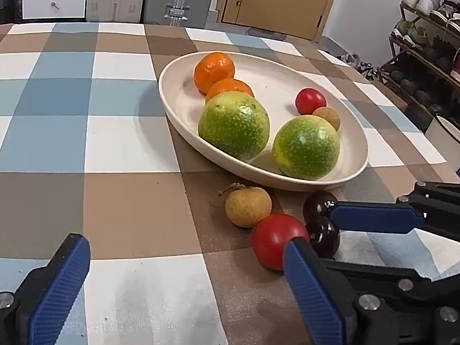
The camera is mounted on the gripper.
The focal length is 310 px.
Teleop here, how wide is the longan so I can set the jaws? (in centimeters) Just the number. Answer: 2.8
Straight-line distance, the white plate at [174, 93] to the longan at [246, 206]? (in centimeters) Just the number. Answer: 13.5
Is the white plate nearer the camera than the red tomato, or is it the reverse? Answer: red tomato
